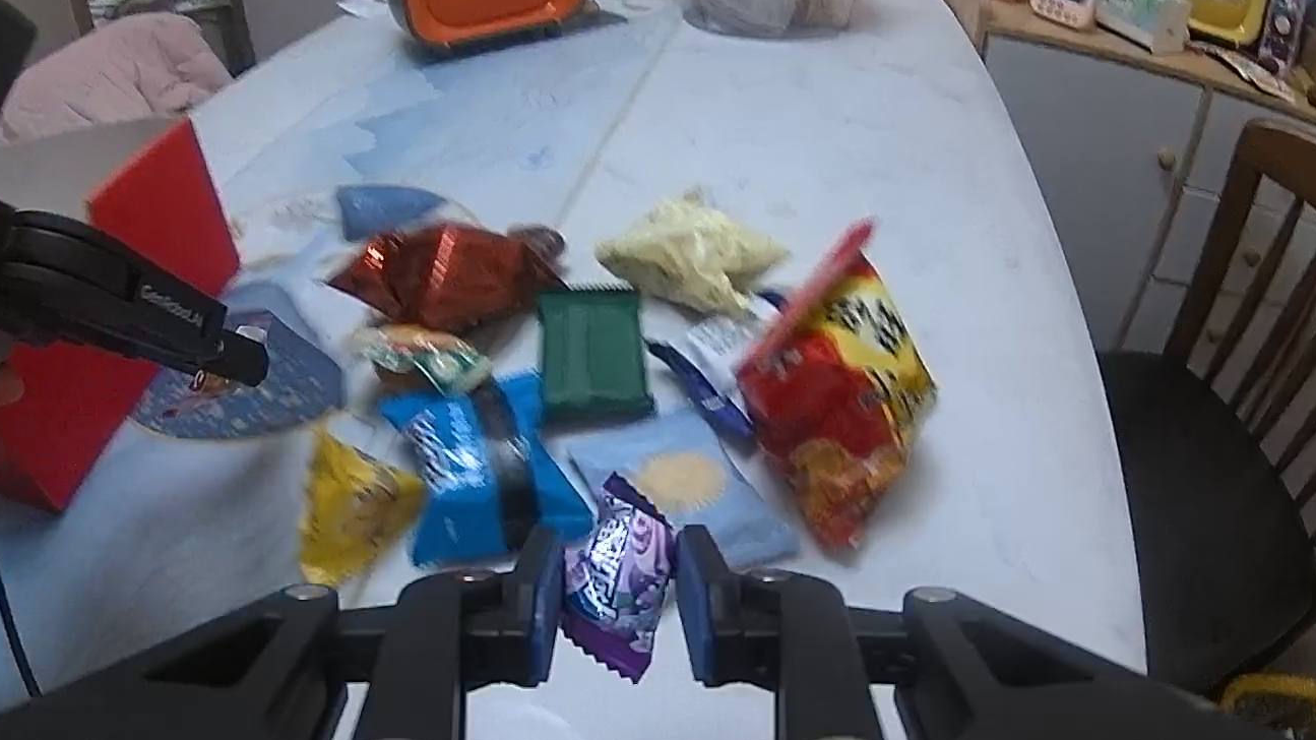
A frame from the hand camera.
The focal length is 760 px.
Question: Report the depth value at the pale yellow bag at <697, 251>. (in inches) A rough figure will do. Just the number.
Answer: 14

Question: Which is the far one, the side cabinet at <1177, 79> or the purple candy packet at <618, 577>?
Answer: side cabinet

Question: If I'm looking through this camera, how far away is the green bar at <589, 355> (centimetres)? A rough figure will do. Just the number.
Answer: 34

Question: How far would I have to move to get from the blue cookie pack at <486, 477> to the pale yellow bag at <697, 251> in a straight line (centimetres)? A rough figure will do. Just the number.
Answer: 15

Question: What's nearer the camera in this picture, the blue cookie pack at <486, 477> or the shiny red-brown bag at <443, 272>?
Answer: blue cookie pack

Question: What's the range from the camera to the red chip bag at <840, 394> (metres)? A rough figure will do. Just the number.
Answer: 0.25

